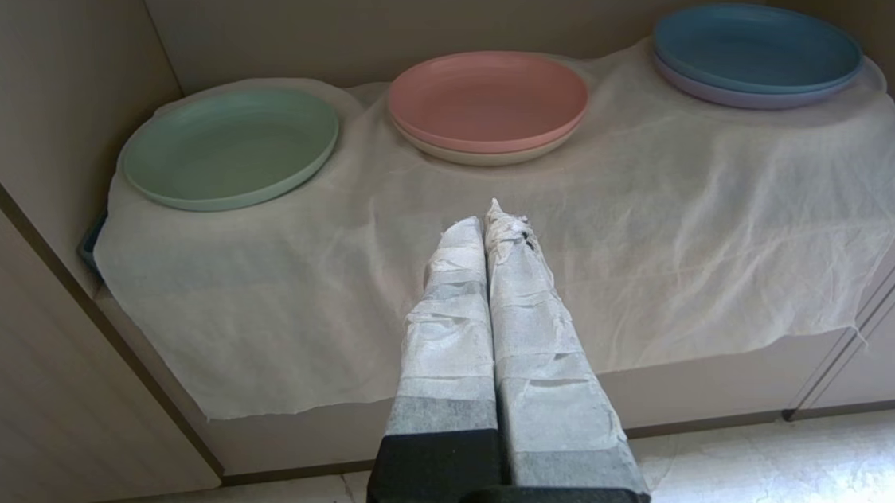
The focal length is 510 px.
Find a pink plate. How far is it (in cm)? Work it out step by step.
Location: (487, 100)
Edges: (388, 102), (587, 102)
Apparent size = 587 − 388 = 199 px
True size ≈ 18.4 cm
Depth = focal length × true size ÷ apparent size = 510 × 18.4 ÷ 199 = 47.2 cm
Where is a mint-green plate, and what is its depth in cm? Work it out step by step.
Location: (232, 146)
Edges: (118, 160), (337, 138)
Apparent size = √((337 − 118)² + (160 − 138)²) = 220 px
True size ≈ 19.9 cm
Depth = focal length × true size ÷ apparent size = 510 × 19.9 ÷ 220 = 46.1 cm
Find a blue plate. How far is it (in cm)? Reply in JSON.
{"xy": [758, 45], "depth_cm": 54.4}
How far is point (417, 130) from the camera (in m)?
0.445
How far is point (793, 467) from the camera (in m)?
0.708
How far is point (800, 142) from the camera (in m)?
0.449
